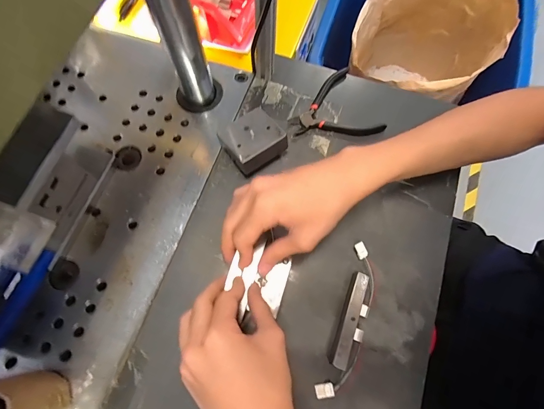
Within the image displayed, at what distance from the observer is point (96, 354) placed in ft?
1.074

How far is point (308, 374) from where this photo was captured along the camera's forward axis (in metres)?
0.326

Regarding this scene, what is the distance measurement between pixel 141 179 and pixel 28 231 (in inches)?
5.55

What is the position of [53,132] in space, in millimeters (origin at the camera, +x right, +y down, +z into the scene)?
(-213, -70, 309)

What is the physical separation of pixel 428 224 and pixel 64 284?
42.6 centimetres

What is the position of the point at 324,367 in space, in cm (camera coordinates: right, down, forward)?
(5.5, 16.9, 32.8)

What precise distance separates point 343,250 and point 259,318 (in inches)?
5.48

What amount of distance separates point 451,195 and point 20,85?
682 mm

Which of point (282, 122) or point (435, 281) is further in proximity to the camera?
point (282, 122)

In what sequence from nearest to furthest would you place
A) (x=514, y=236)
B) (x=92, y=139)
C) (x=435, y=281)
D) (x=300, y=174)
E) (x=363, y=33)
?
1. (x=300, y=174)
2. (x=435, y=281)
3. (x=92, y=139)
4. (x=514, y=236)
5. (x=363, y=33)

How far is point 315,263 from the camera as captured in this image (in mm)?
363

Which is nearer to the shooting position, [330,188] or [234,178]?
[330,188]

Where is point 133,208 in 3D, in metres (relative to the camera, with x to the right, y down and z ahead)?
(-0.166, 0.005, 0.381)

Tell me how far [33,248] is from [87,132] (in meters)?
0.202

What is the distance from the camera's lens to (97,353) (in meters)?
0.328

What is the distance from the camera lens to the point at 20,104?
54.5 cm

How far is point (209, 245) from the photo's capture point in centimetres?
36.8

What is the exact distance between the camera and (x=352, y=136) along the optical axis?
416 millimetres

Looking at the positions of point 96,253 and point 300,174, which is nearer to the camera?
point 300,174

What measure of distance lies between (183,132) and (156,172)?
66mm

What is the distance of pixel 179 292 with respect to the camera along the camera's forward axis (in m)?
0.353

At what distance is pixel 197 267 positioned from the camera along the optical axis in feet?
1.189

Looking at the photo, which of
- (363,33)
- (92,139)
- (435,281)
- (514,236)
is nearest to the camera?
(435,281)
